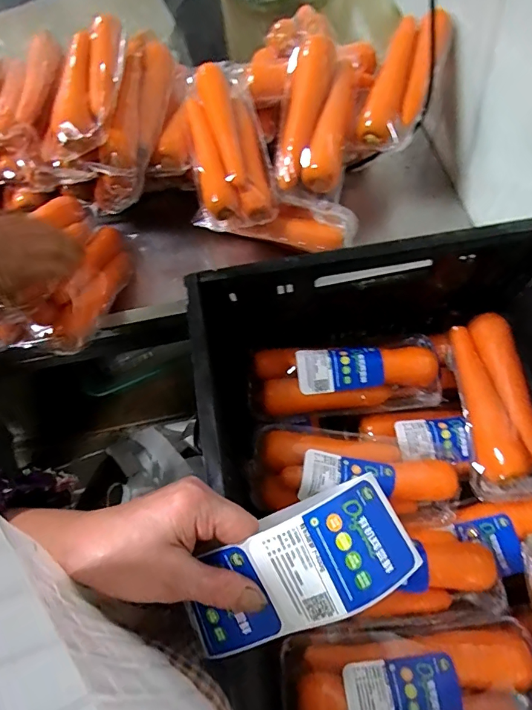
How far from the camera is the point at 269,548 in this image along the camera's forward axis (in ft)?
0.855

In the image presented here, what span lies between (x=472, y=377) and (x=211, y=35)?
0.927 m

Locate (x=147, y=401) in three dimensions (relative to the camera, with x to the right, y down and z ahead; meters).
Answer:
(-0.245, 0.095, 0.880)

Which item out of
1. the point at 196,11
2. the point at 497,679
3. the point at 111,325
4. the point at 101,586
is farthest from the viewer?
the point at 196,11

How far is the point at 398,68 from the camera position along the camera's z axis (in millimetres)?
558

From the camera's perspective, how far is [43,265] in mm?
431

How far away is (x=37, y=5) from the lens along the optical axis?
3.260 feet

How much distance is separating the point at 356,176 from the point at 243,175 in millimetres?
251

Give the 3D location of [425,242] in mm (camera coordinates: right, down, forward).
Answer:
(160, -112, 428)

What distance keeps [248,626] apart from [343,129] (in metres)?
0.579

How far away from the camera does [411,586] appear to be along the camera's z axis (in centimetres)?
40.7

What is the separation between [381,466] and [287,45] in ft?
2.019

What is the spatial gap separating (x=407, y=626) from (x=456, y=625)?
0.154 feet

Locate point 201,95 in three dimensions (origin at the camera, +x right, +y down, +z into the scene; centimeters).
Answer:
(-9.1, -36.5, 60.0)

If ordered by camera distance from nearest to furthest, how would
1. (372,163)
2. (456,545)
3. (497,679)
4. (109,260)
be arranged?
(497,679)
(456,545)
(109,260)
(372,163)

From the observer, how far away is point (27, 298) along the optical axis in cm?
45.8

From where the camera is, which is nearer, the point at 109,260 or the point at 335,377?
the point at 335,377

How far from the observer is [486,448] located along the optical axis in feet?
1.534

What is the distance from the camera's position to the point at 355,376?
49.9 centimetres

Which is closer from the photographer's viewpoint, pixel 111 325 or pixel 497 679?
pixel 497 679

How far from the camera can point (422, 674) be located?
37.6 centimetres

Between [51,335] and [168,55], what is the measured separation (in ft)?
1.493

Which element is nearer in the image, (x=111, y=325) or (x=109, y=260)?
(x=111, y=325)
